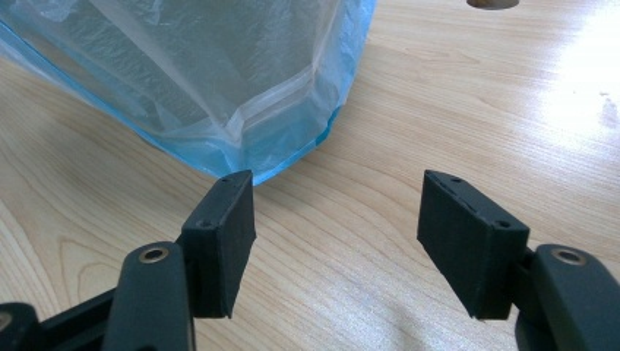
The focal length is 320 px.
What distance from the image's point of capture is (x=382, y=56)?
278 millimetres

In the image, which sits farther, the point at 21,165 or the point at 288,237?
the point at 21,165

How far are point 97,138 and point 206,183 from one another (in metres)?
0.117

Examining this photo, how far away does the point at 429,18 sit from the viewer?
320 mm

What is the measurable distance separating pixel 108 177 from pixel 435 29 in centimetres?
30.3

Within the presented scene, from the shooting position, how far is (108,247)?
17.1 centimetres

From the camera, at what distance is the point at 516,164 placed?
176 mm

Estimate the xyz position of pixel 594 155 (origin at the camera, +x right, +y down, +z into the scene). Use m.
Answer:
(0.157, -0.011, 0.174)

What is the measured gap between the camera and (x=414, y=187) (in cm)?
17.4

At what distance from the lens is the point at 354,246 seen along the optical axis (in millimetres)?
154

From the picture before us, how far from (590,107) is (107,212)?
306mm

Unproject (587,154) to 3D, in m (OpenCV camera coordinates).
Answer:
(0.154, -0.012, 0.175)

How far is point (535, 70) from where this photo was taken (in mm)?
236

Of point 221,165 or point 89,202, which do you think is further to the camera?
point 89,202

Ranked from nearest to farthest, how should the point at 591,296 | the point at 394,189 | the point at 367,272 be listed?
the point at 591,296 → the point at 367,272 → the point at 394,189

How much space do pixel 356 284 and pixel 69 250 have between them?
155 mm

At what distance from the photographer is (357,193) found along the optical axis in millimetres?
176

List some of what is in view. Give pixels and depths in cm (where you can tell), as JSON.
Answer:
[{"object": "translucent blue-edged plastic bag", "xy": [212, 81]}, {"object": "light wooden table", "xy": [474, 94], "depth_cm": 22.5}]
